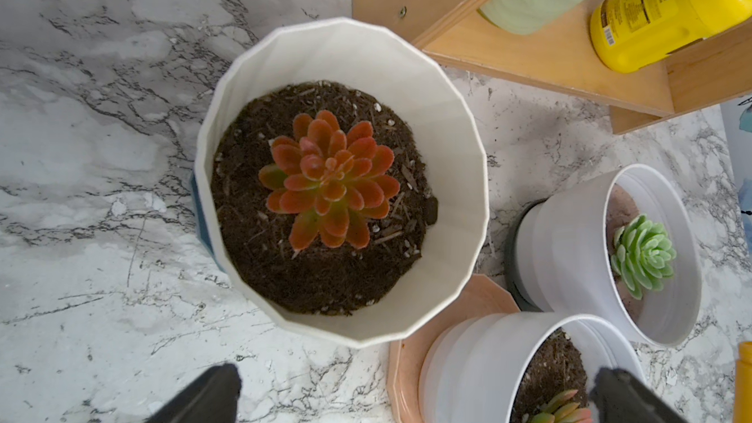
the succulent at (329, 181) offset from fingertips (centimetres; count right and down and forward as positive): -4.0, -0.4, 9.4
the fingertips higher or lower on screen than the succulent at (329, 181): lower
